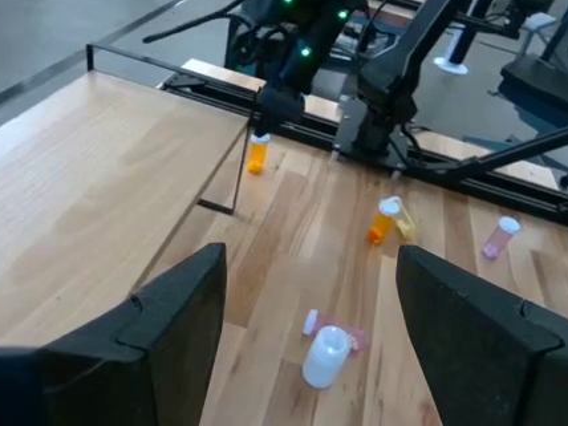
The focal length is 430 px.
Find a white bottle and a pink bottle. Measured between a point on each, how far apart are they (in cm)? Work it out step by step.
White bottle: at (329, 347), depth ~ 38.3 cm
Pink bottle: at (507, 228), depth ~ 56.9 cm
Offset across the image ~ 27.3 cm
Depth offset = 56.9 - 38.3 = 18.6 cm
Distance = sqrt(offset across the image**2 + depth offset**2) = sqrt(27.3**2 + 18.6**2) = 33.0 cm
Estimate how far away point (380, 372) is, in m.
0.44
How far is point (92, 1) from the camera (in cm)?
313.9
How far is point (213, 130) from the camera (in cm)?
44.9
